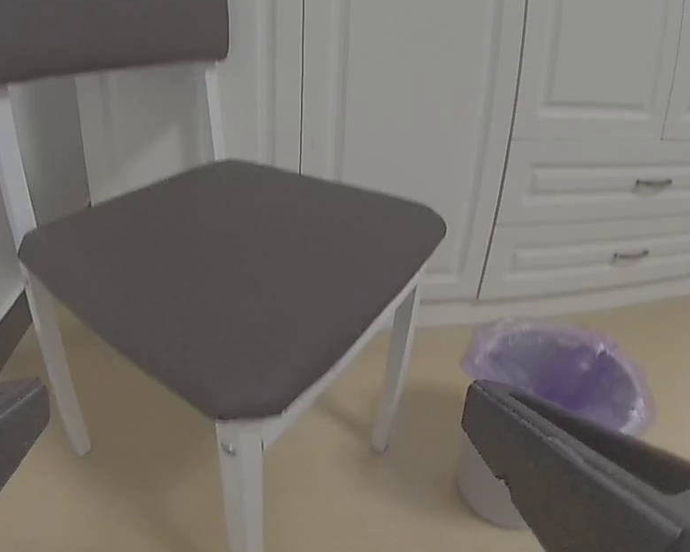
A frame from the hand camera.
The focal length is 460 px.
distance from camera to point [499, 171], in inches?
around 34.7 in

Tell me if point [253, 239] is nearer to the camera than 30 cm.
no

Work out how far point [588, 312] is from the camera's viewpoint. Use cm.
around 115.4 cm

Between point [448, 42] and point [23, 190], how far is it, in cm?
around 69.3 cm

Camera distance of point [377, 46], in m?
around 0.710 m

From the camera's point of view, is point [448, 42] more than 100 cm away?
no

